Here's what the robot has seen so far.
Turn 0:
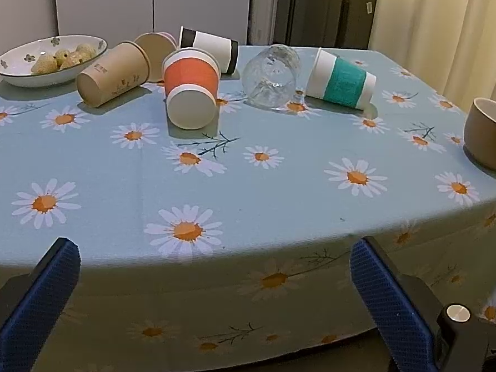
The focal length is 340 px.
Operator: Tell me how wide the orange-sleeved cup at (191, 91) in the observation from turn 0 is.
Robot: 60 millimetres
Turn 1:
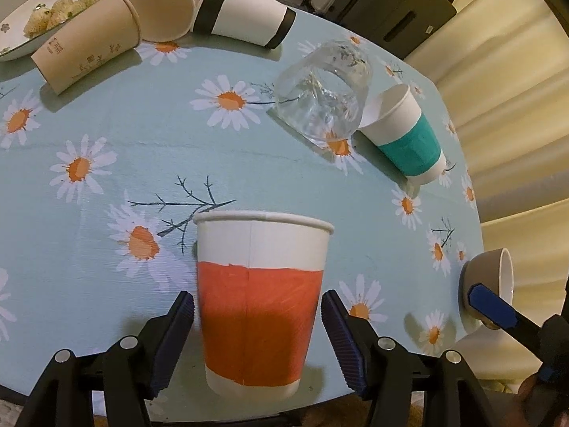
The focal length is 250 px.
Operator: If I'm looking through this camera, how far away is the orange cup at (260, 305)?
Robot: 96 millimetres
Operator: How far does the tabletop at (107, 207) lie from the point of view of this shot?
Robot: 139 millimetres
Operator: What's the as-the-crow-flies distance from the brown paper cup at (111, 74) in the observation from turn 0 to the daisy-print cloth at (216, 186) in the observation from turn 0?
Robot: 212 millimetres
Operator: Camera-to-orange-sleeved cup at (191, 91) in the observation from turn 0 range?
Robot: 362 millimetres
